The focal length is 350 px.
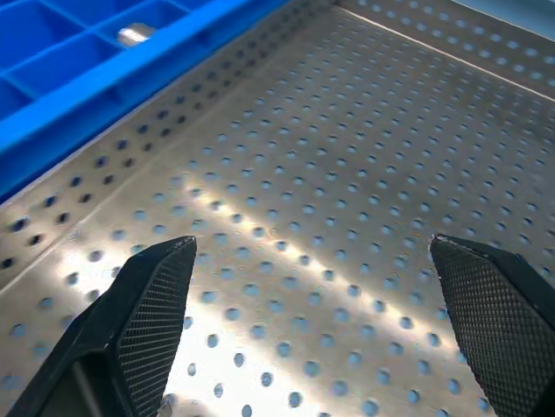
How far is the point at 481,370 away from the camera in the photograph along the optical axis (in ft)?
0.255

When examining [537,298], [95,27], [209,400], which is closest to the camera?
[537,298]

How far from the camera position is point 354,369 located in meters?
0.177

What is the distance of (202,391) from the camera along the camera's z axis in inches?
6.32

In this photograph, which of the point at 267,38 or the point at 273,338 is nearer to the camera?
the point at 273,338

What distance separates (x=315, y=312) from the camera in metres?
0.189

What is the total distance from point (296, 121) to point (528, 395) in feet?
0.760

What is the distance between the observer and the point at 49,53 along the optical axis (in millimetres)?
203

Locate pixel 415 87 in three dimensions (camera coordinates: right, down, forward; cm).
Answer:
(12.6, -11.0, 31.5)

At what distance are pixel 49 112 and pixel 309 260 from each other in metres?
0.153

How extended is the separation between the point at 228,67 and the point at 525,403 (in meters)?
0.257

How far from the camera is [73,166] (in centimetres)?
18.4

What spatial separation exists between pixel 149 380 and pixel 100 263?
139mm

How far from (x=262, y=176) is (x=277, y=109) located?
0.227 ft

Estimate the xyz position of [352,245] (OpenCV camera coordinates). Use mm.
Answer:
(46, 23, 215)

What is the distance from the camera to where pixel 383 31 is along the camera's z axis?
1.178 ft

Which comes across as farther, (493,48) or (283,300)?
(493,48)

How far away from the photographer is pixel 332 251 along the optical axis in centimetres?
21.1

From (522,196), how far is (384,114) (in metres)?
0.121

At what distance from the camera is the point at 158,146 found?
0.742 feet

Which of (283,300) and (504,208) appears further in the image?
(504,208)

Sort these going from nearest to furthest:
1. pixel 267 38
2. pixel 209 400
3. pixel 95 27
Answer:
pixel 209 400
pixel 95 27
pixel 267 38

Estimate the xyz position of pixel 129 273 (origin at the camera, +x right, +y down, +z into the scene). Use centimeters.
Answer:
(-3.1, 1.4, 7.2)
